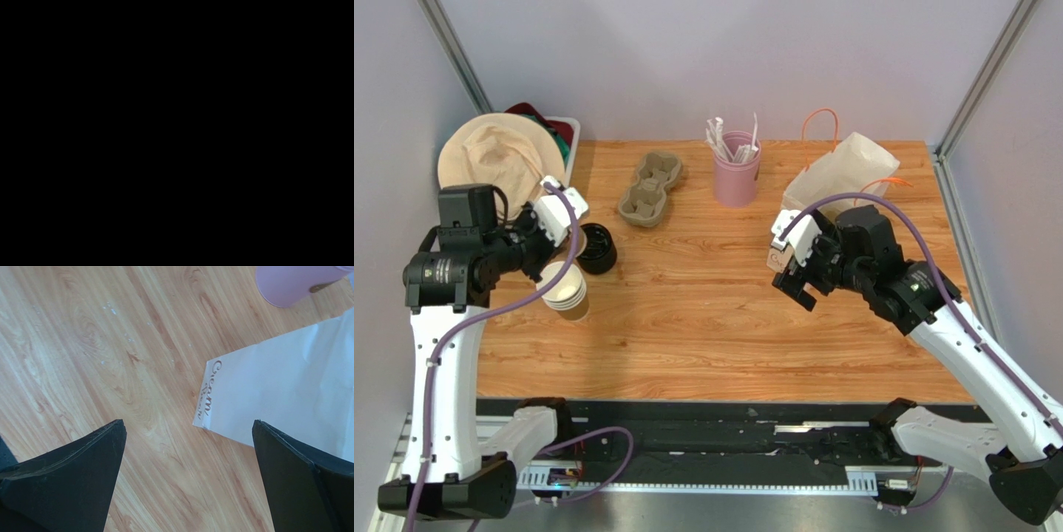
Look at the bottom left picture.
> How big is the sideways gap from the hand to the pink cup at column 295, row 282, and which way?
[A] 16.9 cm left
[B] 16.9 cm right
B
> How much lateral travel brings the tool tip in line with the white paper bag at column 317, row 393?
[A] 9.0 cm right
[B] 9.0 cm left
A
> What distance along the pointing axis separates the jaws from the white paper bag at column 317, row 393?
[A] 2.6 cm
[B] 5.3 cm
A
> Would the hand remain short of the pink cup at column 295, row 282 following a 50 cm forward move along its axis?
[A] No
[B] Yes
A
